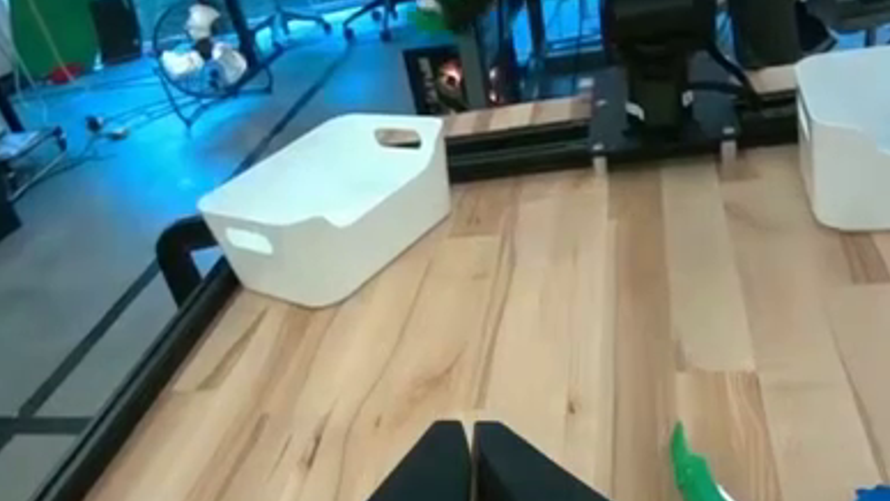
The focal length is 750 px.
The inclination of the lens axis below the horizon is 29 degrees.
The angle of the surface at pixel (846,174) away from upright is 6 degrees.
